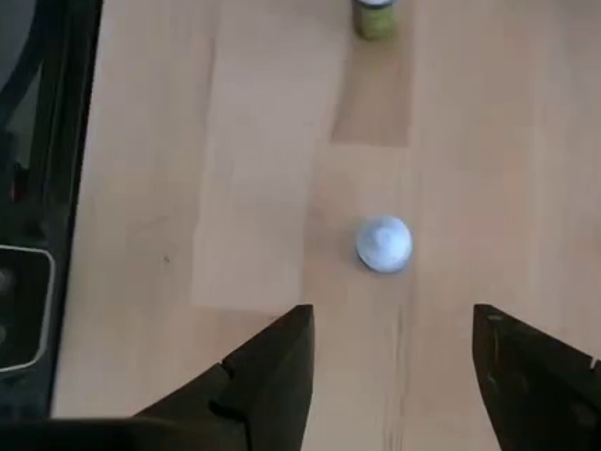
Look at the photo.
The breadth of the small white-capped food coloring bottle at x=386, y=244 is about 0.8 inches.
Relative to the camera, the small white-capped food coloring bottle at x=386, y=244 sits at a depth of 5.7 inches.
